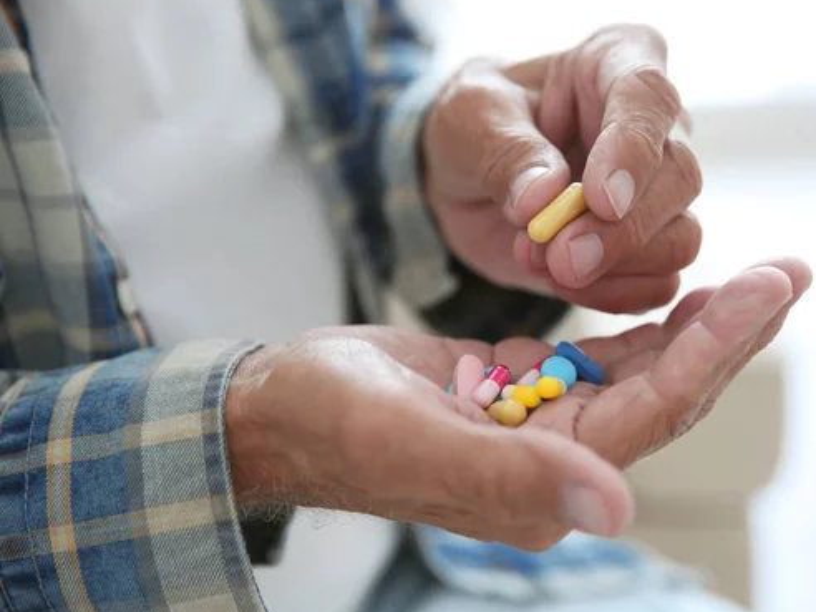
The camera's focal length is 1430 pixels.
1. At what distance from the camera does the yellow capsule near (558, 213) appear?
around 44.7 cm
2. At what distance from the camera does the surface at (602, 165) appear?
around 43.9 cm
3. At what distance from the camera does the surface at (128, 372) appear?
around 43.4 cm
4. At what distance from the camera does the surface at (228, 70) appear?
around 56.9 cm
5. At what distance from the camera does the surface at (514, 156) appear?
around 47.0 cm
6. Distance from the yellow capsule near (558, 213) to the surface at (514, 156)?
around 3.3 cm
